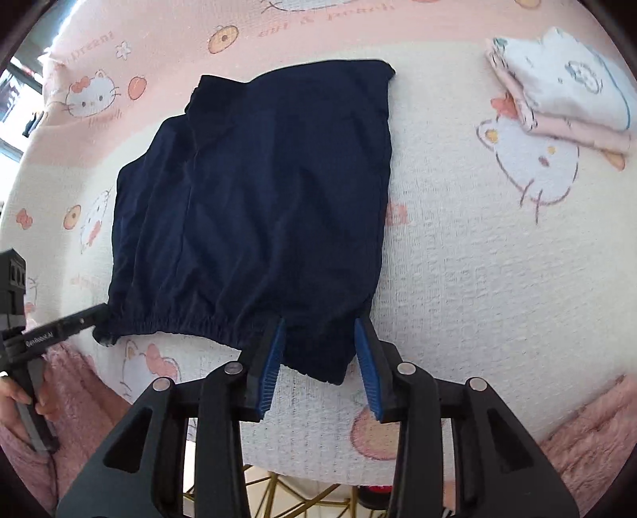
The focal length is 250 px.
<question>Is distance camera to the spot at 367,210 smaller than 100 millimeters? (yes/no)</question>
<answer>no</answer>
<question>What's the camera's distance to the spot at 269,53?</question>
<answer>279 millimeters</answer>
<question>Find the depth of the spot at 364,189.</question>
<answer>164 millimeters</answer>
<question>Tell me the distance between the camera and the spot at 365,175.</question>
<answer>165 millimeters</answer>
<question>What distance separates the spot at 508,219 from the camera?</question>
<answer>132 millimeters</answer>
<question>Say the depth of the spot at 360,196.</question>
<answer>163 millimeters</answer>
<question>Can you measure the spot at 269,53 to the spot at 364,189?</question>
<answer>319 millimeters</answer>
<question>what is distance between the spot at 508,219 and the spot at 367,210</question>
<answer>103 millimeters</answer>
